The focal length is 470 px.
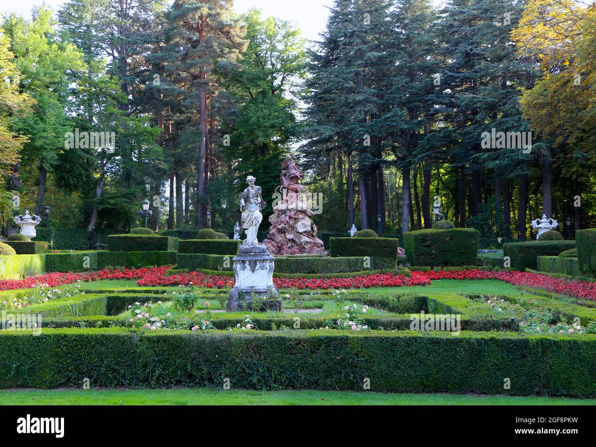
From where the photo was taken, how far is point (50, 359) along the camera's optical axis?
6.45m

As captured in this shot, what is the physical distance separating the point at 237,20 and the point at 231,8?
2.23 metres

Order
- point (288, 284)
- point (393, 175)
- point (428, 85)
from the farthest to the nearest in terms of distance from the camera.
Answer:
point (393, 175) → point (428, 85) → point (288, 284)

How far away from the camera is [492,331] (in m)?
6.87

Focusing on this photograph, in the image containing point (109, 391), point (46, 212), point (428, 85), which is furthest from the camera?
point (428, 85)

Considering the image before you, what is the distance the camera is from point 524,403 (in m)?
5.79

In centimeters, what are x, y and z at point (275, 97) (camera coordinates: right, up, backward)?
(-195, 1077, -3984)

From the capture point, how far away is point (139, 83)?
37262 millimetres

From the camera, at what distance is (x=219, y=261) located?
742 inches

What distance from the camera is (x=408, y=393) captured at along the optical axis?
6225 millimetres

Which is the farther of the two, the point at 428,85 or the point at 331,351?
the point at 428,85

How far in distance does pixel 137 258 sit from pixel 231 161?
874 inches

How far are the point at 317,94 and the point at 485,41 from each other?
494 inches

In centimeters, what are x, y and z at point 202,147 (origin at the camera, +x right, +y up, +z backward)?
(-703, 557, -3449)

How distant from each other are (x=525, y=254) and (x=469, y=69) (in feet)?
60.6

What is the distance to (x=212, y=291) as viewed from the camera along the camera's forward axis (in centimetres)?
1400

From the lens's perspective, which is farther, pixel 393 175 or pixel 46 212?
pixel 393 175

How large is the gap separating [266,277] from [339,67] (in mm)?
27349

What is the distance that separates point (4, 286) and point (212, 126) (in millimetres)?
28017

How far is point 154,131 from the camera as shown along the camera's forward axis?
34.5m

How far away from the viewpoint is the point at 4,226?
38.7 meters

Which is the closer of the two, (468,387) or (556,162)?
(468,387)

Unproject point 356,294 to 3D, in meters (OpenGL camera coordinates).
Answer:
(1.59, -1.92, -12.60)
